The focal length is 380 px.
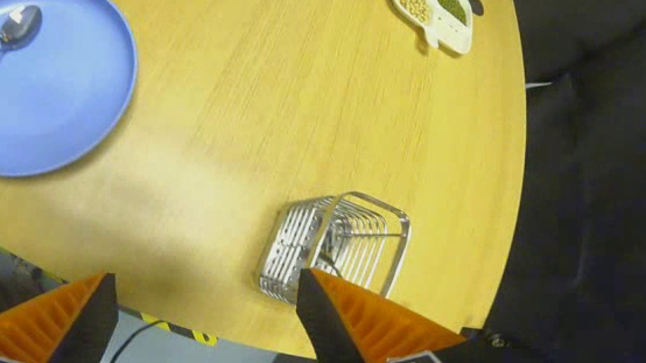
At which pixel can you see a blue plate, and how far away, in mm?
(53, 98), 257 mm

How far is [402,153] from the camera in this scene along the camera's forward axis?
16.44 inches

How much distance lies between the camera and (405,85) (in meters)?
0.43

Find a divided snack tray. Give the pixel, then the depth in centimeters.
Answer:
[433, 4], 47.5 centimeters

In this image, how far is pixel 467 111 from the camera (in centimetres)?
48.1

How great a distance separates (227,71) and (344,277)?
0.25 meters

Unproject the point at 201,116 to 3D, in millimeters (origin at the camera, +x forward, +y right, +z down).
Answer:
(321, -107, -66)

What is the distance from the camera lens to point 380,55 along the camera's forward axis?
424 millimetres

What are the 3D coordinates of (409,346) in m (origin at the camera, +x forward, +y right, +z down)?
(0.101, 0.029, 0.055)

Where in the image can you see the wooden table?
[251,81]

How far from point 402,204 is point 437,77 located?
194mm

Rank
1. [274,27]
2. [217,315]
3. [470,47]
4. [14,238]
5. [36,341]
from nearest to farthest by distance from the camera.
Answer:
[36,341] < [14,238] < [217,315] < [274,27] < [470,47]

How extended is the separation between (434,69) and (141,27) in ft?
1.17

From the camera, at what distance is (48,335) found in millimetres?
80

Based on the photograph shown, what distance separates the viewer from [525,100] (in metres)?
0.57

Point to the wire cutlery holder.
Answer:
(335, 244)

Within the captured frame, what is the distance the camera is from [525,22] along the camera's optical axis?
68.4cm

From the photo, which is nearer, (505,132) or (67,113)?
(67,113)

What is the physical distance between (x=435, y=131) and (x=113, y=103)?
0.35 metres

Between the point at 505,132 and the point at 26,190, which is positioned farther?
the point at 505,132

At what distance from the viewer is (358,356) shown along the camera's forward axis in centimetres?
9.9
